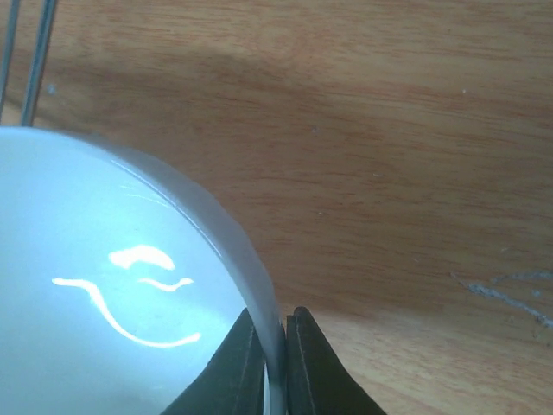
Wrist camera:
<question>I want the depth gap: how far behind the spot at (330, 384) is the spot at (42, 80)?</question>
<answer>8.8 cm</answer>
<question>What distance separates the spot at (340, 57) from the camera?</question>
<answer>11.2 cm</answer>
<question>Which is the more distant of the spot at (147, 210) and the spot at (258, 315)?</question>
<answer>The spot at (147, 210)</answer>
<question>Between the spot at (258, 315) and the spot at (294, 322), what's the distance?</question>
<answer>1.0 cm</answer>
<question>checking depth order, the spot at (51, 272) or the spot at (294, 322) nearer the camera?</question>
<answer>The spot at (294, 322)</answer>
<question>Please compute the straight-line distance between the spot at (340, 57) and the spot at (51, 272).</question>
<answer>12.6 cm</answer>
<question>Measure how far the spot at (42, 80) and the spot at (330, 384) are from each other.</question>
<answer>16.2 cm</answer>
